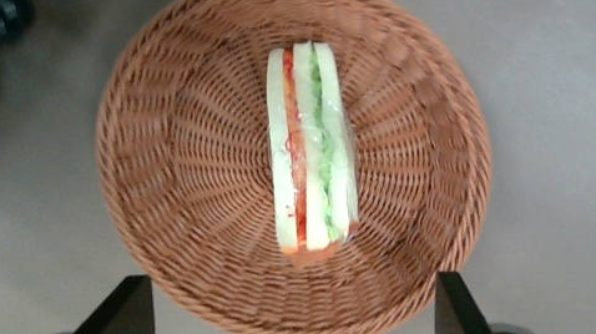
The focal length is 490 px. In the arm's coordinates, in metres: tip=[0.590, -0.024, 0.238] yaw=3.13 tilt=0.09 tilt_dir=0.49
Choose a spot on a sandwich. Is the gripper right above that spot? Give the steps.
Sandwich: pixel (312, 147)
Going straight down, the gripper lands at: (365, 126)
Error right in the picture ≈ -0.032 m
Error up in the picture ≈ 0.000 m
Picture right, in the arm's axes = (cos(yaw), sin(yaw)) = (cos(3.13), sin(3.13)) = (-1.000, 0.012)
Picture up, in the arm's axes = (-sin(yaw), cos(yaw)) = (-0.012, -1.000)
Move = error right × picture right + error up × picture up = -0.032 × (-1.000, 0.012) + 0.000 × (-0.012, -1.000) = (0.032, 0.000) m
Target = tip + move = (0.590, -0.024) + (0.032, 0.000) = (0.622, -0.024) m
Distance to move = √(0.032² + 0.000²) = 0.032 m
Lined up (within 0.02 m)? 0.032 ≥ 0.02, so no
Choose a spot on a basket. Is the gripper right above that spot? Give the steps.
Basket: pixel (196, 187)
Going straight down, the gripper lands at: (365, 126)
Error right in the picture ≈ -0.143 m
Error up in the picture ≈ -0.055 m
Picture right, in the arm's axes = (cos(yaw), sin(yaw)) = (cos(3.13), sin(3.13)) = (-1.000, 0.012)
Picture up, in the arm's axes = (-sin(yaw), cos(yaw)) = (-0.012, -1.000)
Move = error right × picture right + error up × picture up = -0.143 × (-1.000, 0.012) + (-0.055) × (-0.012, -1.000) = (0.144, 0.053) m
Target = tip + move = (0.590, -0.024) + (0.144, 0.053) = (0.734, 0.029) m
Distance to move = √(0.144² + 0.053²) = 0.153 m
Lined up (within 0.02 m)? 0.153 ≥ 0.02, so no
